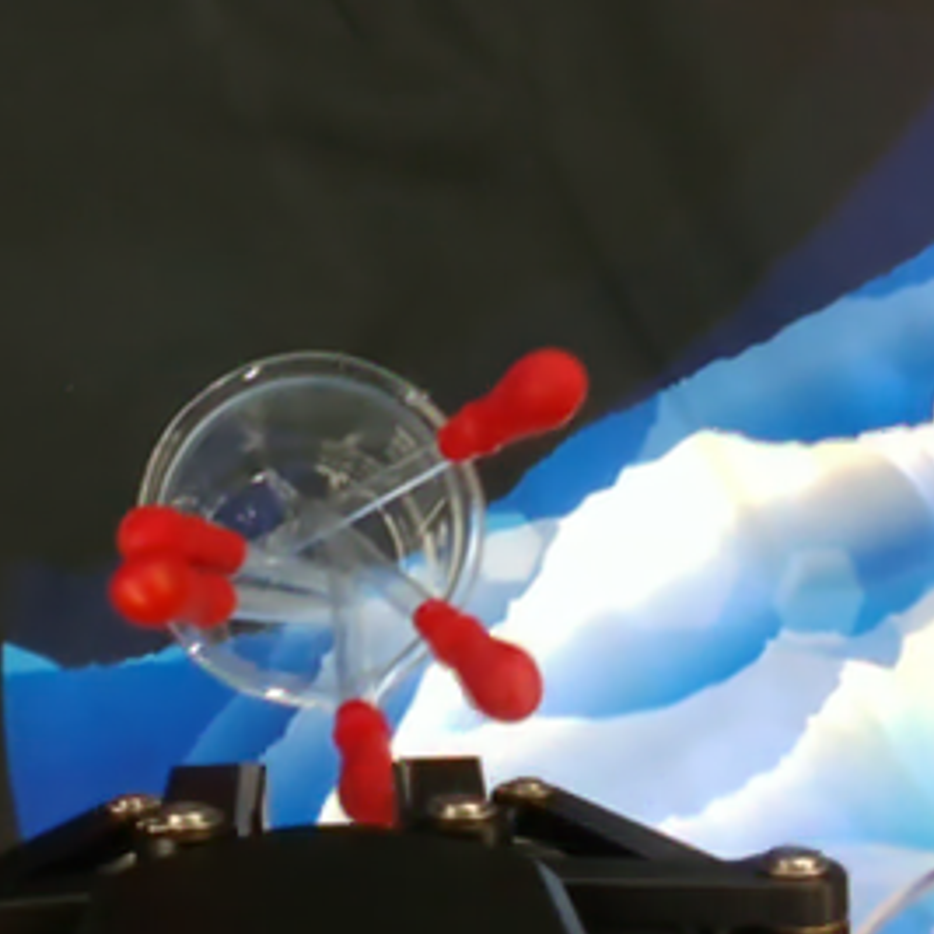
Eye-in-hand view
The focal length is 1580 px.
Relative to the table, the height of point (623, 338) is 0 millimeters.
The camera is 412 millimeters above the table.
